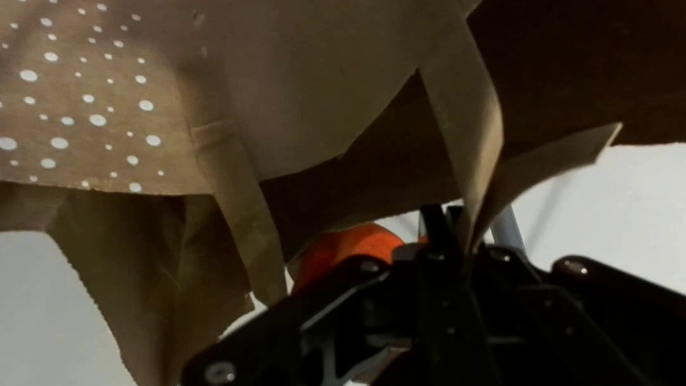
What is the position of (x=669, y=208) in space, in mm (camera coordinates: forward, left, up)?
(632, -458, -22)

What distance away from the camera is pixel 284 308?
4.15 inches

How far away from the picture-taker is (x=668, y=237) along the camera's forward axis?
1.990ft

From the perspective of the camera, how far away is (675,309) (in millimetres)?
101

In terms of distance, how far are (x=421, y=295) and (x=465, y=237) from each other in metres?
0.04

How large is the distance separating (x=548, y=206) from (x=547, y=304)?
611 mm

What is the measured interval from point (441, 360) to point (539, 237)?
0.60 m

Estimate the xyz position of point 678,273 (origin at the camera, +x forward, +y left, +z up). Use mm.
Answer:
(575, -430, -104)

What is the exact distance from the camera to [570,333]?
0.09m

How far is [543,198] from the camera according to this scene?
664 mm

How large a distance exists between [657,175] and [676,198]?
0.142 ft

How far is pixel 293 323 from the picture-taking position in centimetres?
10.0

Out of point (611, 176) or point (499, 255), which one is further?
point (611, 176)

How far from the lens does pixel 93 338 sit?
2.012ft

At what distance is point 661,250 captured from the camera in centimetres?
59.6

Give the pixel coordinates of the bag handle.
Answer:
(470, 128)
